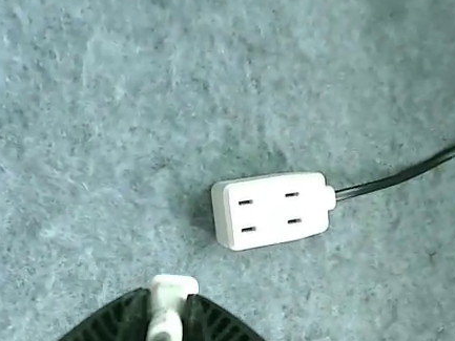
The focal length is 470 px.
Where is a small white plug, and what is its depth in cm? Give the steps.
Location: (274, 208)
Opposite edges: (215, 218), (335, 201)
Span in the image = √((335 − 215)² + (218 − 201)²) = 121 px
Physical span ≈ 5.8 cm
Depth = focal length × physical span ÷ span in the image = 470 × 5.8 ÷ 121 = 22.5 cm
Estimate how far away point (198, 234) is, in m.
0.217
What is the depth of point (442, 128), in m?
0.251
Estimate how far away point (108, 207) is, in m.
0.204
